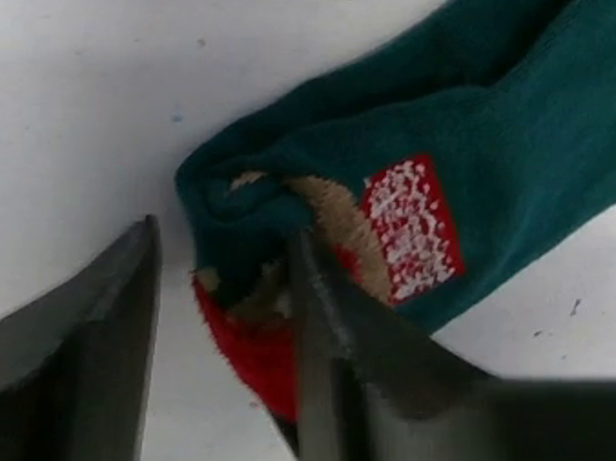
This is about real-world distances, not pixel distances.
**Question:** Between pixel (x=55, y=82) and pixel (x=350, y=153), how far is it?
**Answer:** 2.6 inches

**Question:** In three-dimensional space, how far apart are pixel (x=613, y=321) and pixel (x=409, y=40)?
**Answer:** 5.9 inches

**Question:** If you measured from the camera, how much farther would pixel (x=483, y=248) be than pixel (x=55, y=82)?
**Answer:** 2.1 inches

**Question:** Can you estimate how far pixel (x=81, y=48) is from pixel (x=256, y=6)?
**Answer:** 1.5 inches

**Question:** Determine the additional camera distance of pixel (x=613, y=321) over pixel (x=81, y=48).
**Answer:** 5.1 inches

